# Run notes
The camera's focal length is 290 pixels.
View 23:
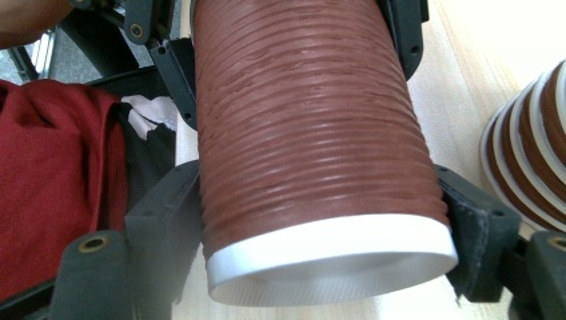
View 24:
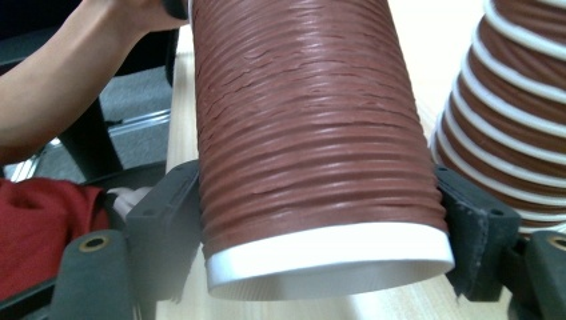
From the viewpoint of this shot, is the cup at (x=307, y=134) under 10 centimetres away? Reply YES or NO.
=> YES.
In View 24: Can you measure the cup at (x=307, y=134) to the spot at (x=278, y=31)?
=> Around 2.6 centimetres.
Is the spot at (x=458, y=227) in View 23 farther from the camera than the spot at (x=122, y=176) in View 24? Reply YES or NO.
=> NO.
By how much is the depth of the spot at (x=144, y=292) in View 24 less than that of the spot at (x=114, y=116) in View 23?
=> 21.0 centimetres.
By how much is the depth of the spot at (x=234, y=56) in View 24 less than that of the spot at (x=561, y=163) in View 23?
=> 4.4 centimetres.
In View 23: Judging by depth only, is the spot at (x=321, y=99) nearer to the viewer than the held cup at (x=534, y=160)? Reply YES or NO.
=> YES.
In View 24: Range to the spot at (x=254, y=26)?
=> Around 6.8 centimetres.
